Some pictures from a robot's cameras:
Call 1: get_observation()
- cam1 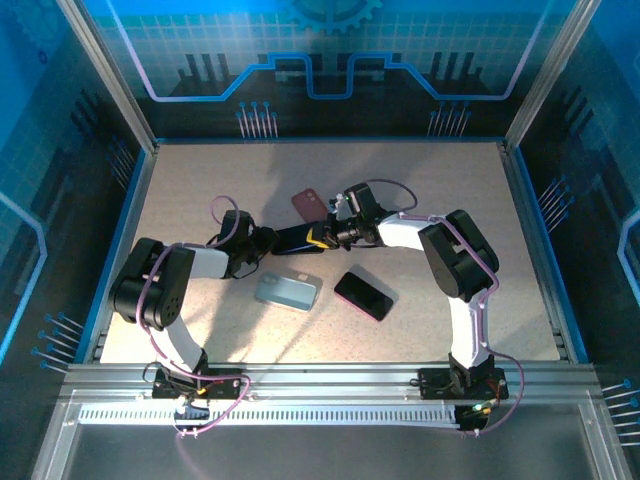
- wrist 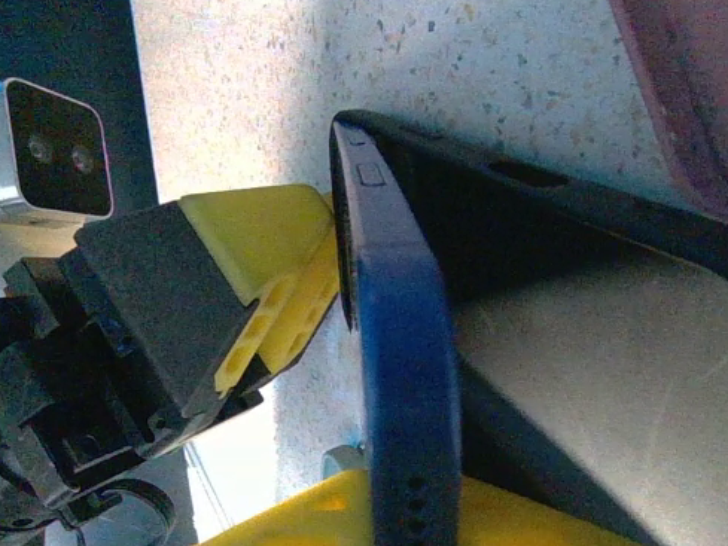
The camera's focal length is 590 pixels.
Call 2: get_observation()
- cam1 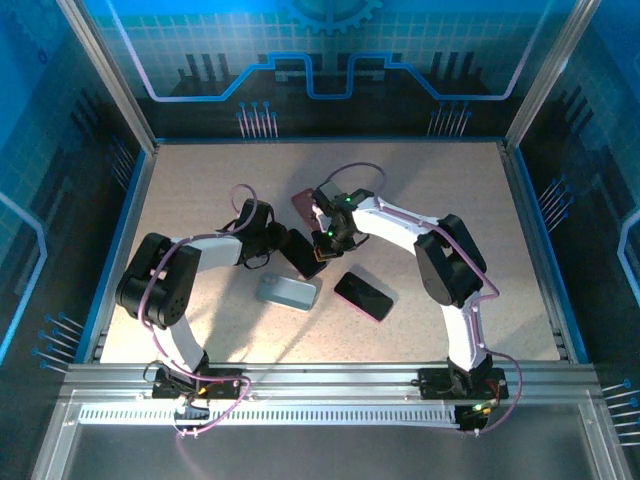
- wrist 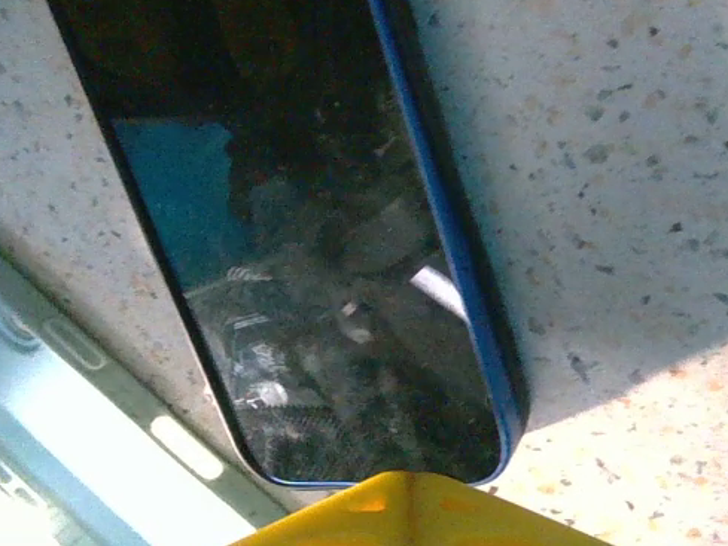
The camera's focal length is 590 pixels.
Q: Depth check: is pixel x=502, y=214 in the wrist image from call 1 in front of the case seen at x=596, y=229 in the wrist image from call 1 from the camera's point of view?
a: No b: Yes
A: a
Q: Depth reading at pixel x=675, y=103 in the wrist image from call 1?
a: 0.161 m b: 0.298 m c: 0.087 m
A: c
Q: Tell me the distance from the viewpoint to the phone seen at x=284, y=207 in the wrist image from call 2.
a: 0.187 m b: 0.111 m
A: b
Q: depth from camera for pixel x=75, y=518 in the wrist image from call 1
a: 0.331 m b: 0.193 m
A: b
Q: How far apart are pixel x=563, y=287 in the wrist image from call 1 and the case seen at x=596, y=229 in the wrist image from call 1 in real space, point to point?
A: 0.012 m
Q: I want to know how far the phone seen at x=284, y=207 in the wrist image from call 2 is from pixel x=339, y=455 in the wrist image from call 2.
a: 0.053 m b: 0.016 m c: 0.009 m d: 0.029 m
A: a
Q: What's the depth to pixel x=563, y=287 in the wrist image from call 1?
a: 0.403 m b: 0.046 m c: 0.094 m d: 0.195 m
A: c
